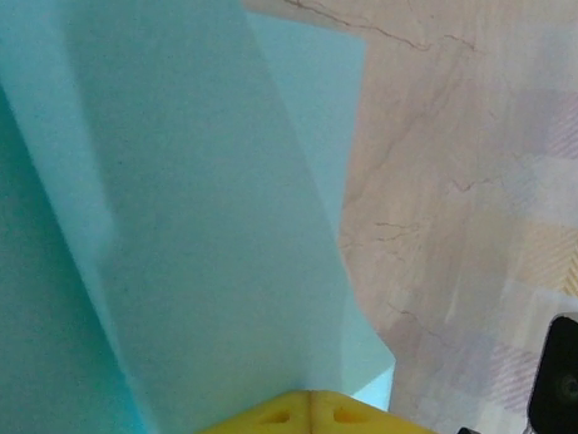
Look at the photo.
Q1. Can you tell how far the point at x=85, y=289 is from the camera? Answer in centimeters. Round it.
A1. Its depth is about 7 centimetres.

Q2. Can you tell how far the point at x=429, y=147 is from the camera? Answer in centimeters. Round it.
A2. Its depth is about 15 centimetres.

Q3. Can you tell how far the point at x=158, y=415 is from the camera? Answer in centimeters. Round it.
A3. Its depth is about 7 centimetres.

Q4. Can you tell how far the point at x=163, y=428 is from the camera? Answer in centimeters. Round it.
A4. Its depth is about 8 centimetres.

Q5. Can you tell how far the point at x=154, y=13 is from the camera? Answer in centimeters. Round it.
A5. Its depth is about 6 centimetres.

